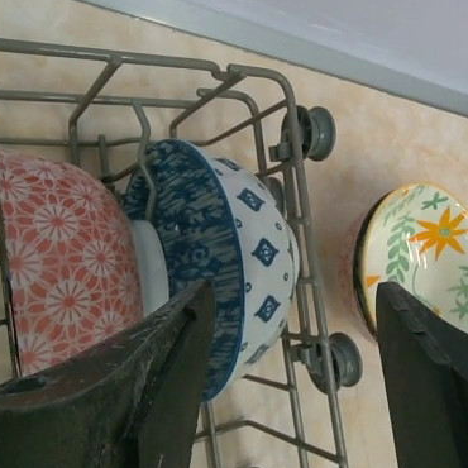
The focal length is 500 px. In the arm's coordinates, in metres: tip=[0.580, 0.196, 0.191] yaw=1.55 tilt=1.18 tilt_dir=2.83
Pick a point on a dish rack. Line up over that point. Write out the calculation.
Dish rack: pixel (330, 358)
Spot straight below the gripper: (237, 288)
Error right in the picture ~ 0.069 m
Error up in the picture ~ -0.030 m
Picture right, in the arm's axes = (cos(yaw), sin(yaw)) = (cos(1.55), sin(1.55)) = (0.021, 1.000)
Picture up, in the arm's axes = (-sin(yaw), cos(yaw)) = (-1.000, 0.021)
Move = error right * picture right + error up * picture up = 0.069 * (0.021, 1.000) + (-0.030) * (-1.000, 0.021) = (0.031, 0.068) m
Goal = tip + move = (0.580, 0.196) + (0.031, 0.068) = (0.611, 0.264) m
Distance to move = sqrt(0.031**2 + 0.068**2) = 0.075 m
Already lined up (within 0.02 m)? 0.075 >= 0.02, so no
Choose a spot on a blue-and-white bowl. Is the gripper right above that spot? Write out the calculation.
Blue-and-white bowl: pixel (224, 234)
Spot straight below the gripper: (237, 288)
Error right in the picture ~ -0.004 m
Error up in the picture ~ 0.020 m
Picture right, in the arm's axes = (cos(yaw), sin(yaw)) = (cos(1.55), sin(1.55)) = (0.021, 1.000)
Picture up, in the arm's axes = (-sin(yaw), cos(yaw)) = (-1.000, 0.021)
Move = error right * picture right + error up * picture up = -0.004 * (0.021, 1.000) + 0.020 * (-1.000, 0.021) = (-0.020, -0.004) m
Goal = tip + move = (0.580, 0.196) + (-0.020, -0.004) = (0.560, 0.192) m
Distance to move = sqrt((-0.020)**2 + (-0.004)**2) = 0.02040 m
Lined up (within 0.02 m)? 0.02040 >= 0.02, so no
